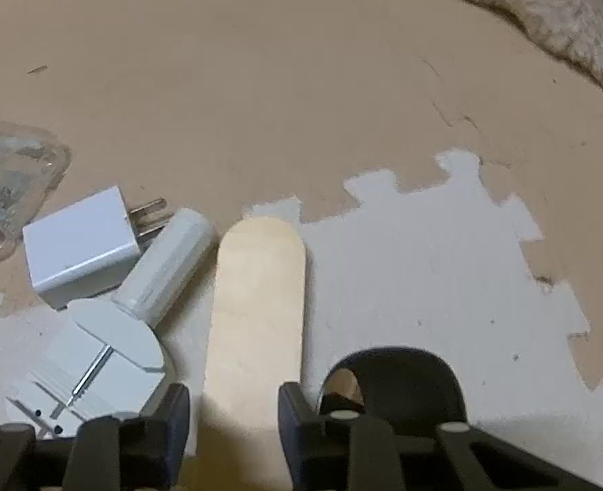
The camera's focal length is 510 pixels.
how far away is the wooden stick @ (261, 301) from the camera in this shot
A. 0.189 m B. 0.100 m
A
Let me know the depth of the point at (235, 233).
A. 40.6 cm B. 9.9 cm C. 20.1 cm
C
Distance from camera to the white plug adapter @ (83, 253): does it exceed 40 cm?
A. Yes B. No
B
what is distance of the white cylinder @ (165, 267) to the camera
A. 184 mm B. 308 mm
A
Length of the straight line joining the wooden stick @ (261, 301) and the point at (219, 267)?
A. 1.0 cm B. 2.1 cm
B
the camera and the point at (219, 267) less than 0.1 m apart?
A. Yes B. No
B
